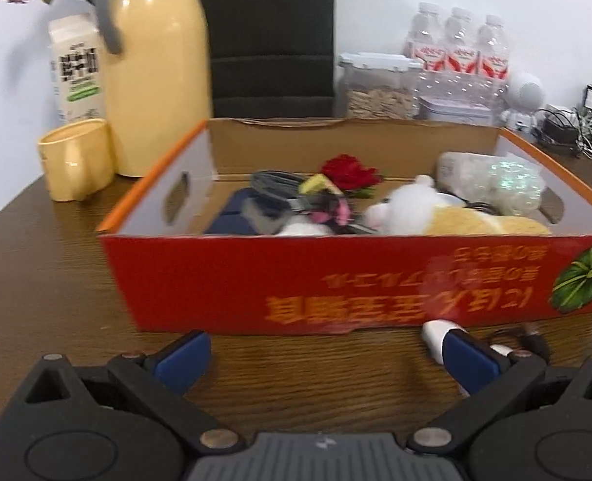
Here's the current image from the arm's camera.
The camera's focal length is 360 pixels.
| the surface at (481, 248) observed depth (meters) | 0.16 |
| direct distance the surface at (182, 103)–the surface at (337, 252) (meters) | 0.32 |
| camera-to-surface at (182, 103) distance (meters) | 0.39 |
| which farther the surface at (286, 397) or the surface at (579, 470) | surface at (286, 397) |
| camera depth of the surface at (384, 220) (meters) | 0.24 |
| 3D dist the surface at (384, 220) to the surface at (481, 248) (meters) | 0.09 |
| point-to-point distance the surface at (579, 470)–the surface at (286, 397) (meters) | 0.15 |
